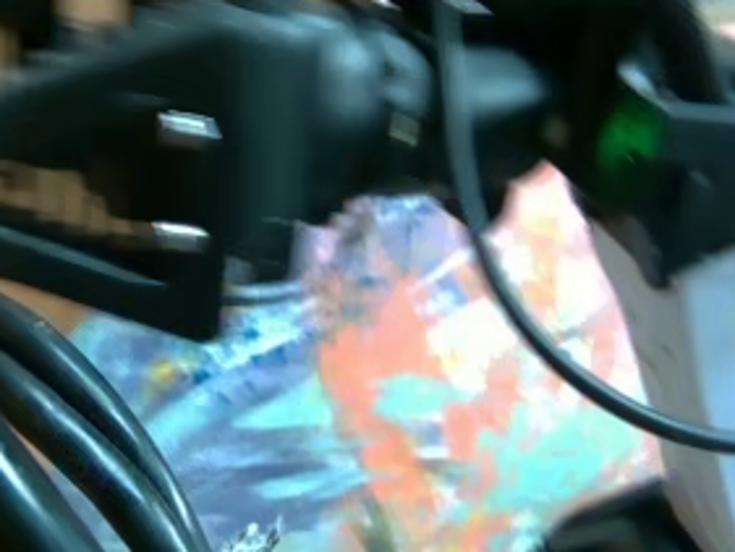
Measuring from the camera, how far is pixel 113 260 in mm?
166

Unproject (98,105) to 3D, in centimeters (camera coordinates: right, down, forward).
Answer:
(-5.0, -3.1, 15.1)

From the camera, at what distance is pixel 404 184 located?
24.6 cm

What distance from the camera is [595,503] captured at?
1.443ft

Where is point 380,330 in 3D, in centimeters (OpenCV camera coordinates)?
(1.1, 6.6, 102.8)

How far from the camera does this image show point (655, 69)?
10.37 inches

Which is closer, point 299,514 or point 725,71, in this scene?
point 725,71

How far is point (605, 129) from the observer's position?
10.44 inches

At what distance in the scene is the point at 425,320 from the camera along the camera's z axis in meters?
1.039

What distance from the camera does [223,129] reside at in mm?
160

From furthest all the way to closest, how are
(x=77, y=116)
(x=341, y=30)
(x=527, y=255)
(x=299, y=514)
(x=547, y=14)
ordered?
(x=299, y=514), (x=527, y=255), (x=547, y=14), (x=341, y=30), (x=77, y=116)

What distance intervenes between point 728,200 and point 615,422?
39.22 inches

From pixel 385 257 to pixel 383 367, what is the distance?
15.3cm

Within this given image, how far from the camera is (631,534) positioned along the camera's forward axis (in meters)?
0.417

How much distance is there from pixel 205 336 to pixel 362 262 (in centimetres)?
80.0

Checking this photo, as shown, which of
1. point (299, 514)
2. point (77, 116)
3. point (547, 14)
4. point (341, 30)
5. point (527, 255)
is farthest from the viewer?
point (299, 514)

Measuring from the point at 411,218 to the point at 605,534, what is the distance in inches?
22.71

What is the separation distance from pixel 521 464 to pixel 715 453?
88.6 centimetres

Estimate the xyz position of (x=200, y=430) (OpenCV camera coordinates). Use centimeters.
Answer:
(-20.7, 19.0, 102.7)

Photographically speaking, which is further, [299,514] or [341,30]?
[299,514]

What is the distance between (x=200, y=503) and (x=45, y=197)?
0.993 metres

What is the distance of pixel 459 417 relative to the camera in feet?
3.710

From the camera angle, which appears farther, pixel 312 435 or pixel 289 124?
pixel 312 435
